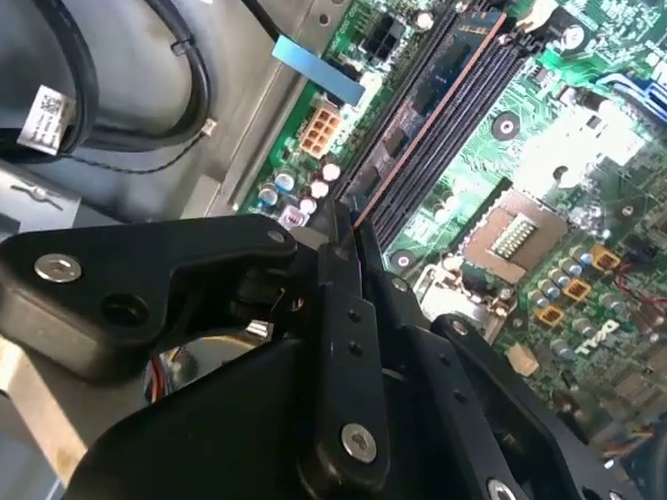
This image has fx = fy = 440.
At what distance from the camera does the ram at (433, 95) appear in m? 0.171
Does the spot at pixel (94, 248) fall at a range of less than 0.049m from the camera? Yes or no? No
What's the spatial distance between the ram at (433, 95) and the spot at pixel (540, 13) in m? 0.044
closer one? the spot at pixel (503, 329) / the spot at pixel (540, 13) spot at pixel (540, 13)
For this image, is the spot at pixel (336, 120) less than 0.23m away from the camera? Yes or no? Yes
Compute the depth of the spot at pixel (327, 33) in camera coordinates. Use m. 0.172
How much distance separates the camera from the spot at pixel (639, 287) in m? 0.227
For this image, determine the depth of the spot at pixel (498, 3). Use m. 0.151
